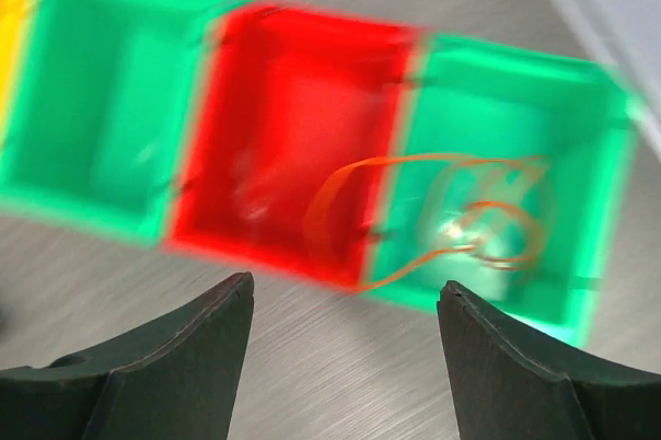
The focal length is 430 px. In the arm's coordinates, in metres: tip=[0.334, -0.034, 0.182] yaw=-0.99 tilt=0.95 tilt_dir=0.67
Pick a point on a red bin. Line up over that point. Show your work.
Red bin: at (296, 150)
Where the gripper would land: (366, 279)
Gap right in the picture ≈ -0.060 m
Gap up in the picture ≈ 0.093 m
Picture right, in the arm's axes = (cos(yaw), sin(yaw)) = (cos(-0.99), sin(-0.99)) = (0.549, -0.836)
Picture up, in the arm's axes = (-sin(yaw), cos(yaw)) = (0.836, 0.549)
Move = gap right × picture right + gap up × picture up = -0.060 × (0.549, -0.836) + 0.093 × (0.836, 0.549) = (0.045, 0.101) m
Target = tip + move = (0.334, -0.034) + (0.045, 0.101) = (0.379, 0.067) m
Length of the move = √(0.045² + 0.101²) = 0.111 m
Lined up before moving (within 0.02 m)? 0.111 ≥ 0.02, so no
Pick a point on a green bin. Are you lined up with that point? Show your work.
Green bin: at (514, 116)
Where the gripper would land: (366, 279)
Gap right in the picture ≈ 0.100 m
Gap up in the picture ≈ 0.114 m
Picture right, in the arm's axes = (cos(yaw), sin(yaw)) = (cos(-0.99), sin(-0.99)) = (0.549, -0.836)
Picture up, in the arm's axes = (-sin(yaw), cos(yaw)) = (0.836, 0.549)
Move = gap right × picture right + gap up × picture up = 0.100 × (0.549, -0.836) + 0.114 × (0.836, 0.549) = (0.150, -0.021) m
Target = tip + move = (0.334, -0.034) + (0.150, -0.021) = (0.484, -0.055) m
Length of the move = √(0.150² + (-0.021)²) = 0.151 m
Lined up (within 0.02 m)? 0.151 ≥ 0.02, so no
